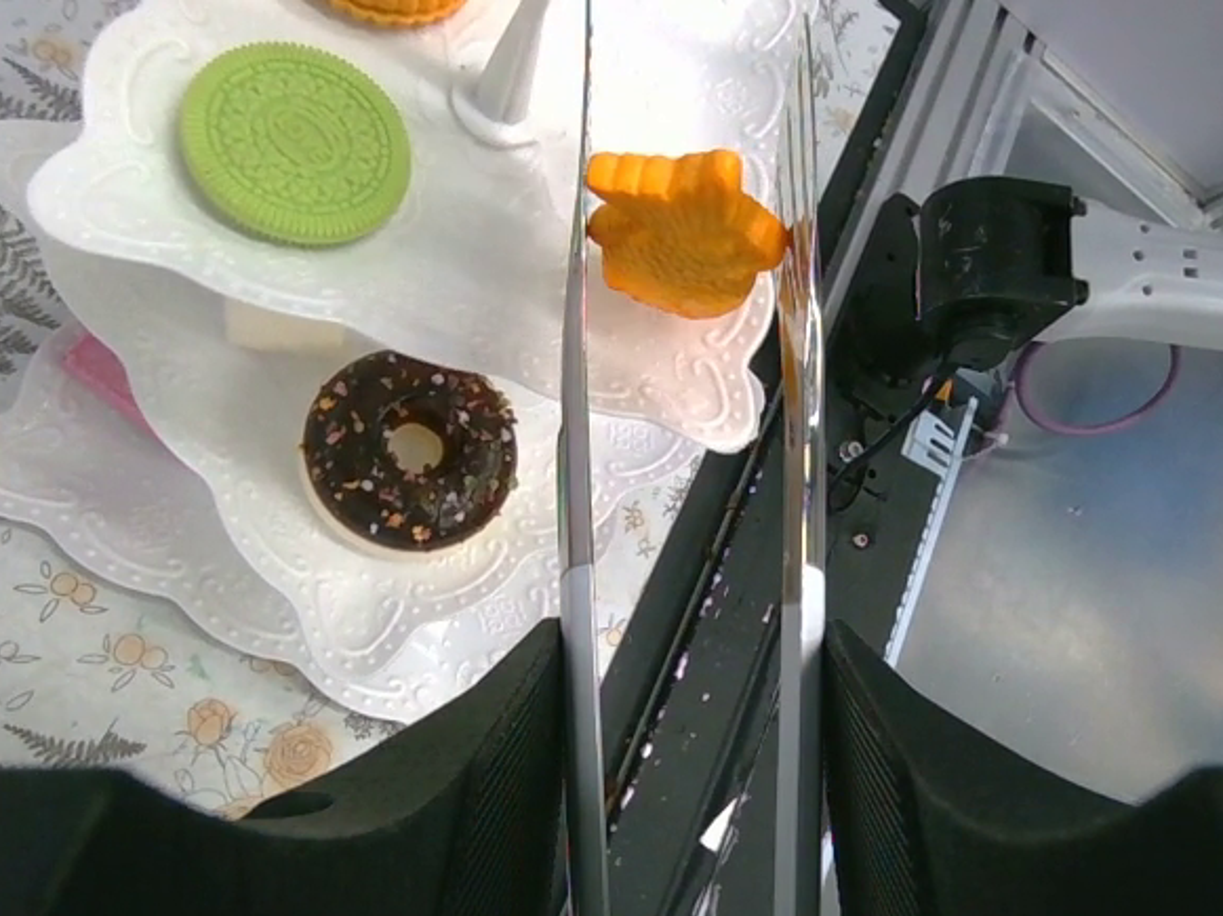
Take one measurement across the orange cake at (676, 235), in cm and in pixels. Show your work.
Real size ≈ 3.5 cm
Endpoints: (589, 237), (787, 233)
Size in pixels = sqrt((787 - 589)^2 + (237 - 233)^2) = 198 px
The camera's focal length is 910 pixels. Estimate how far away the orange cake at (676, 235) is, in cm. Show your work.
Distance = focal length * real size / size in pixels = 910 * 3.5 / 198 = 16.1 cm
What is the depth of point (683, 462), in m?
0.505
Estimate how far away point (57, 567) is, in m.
0.374
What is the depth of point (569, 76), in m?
0.223
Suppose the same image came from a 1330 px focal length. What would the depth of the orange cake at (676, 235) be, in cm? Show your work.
Distance = focal length * real size / size in pixels = 1330 * 3.5 / 198 = 23.5 cm
